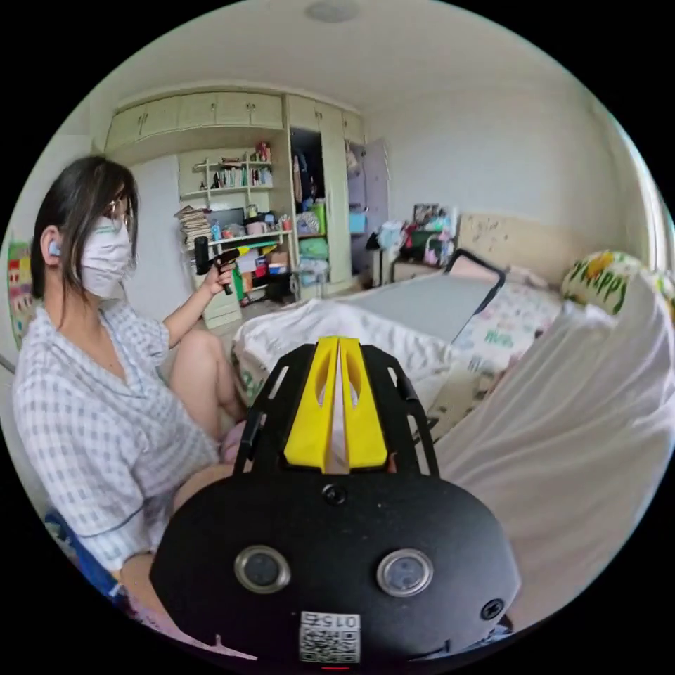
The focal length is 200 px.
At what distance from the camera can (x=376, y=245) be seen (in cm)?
261.8

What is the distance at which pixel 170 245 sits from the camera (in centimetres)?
200.7

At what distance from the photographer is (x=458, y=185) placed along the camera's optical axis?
74.66 inches

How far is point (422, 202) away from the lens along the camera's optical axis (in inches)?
94.33

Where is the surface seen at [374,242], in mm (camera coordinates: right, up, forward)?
(529, 1426, 2617)

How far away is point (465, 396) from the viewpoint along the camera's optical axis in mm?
424

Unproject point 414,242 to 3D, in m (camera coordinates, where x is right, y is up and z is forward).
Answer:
(1.051, 1.357, 2.398)

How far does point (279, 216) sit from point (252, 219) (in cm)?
49.2

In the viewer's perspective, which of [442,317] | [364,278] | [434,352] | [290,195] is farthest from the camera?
[364,278]

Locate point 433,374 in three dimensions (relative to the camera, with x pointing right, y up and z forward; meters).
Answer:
(0.251, -0.083, 0.480)

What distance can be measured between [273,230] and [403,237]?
186.0 cm

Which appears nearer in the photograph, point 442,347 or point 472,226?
point 442,347

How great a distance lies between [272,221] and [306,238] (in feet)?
1.96

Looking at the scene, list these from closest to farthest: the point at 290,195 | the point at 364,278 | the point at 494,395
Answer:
the point at 494,395 < the point at 290,195 < the point at 364,278

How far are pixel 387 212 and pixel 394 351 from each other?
3256 millimetres

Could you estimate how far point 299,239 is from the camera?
9.198 feet

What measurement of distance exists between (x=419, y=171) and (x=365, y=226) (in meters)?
1.37

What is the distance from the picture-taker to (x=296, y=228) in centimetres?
252.8

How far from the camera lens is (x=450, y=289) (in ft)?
4.12

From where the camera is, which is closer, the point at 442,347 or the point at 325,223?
the point at 442,347

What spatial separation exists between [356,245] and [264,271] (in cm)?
179.8

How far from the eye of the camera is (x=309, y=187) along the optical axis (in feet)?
7.87

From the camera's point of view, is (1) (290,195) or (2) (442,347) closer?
(2) (442,347)
